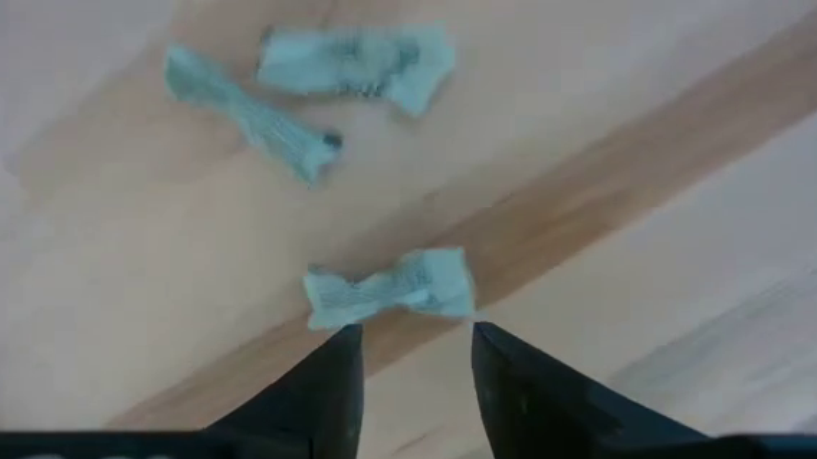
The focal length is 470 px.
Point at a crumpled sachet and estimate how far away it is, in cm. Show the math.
Location: (391, 288)
Edge pixels: (307, 295), (471, 281)
Apparent size = √((471 − 307)² + (295 − 281)²) = 165 px
Physical size ≈ 5.3 cm
Distance from the camera = focal length × physical size ÷ apparent size = 470 × 5.3 ÷ 165 = 15.1 cm
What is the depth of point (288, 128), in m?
0.140
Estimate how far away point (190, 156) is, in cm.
15.3
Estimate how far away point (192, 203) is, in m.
0.156
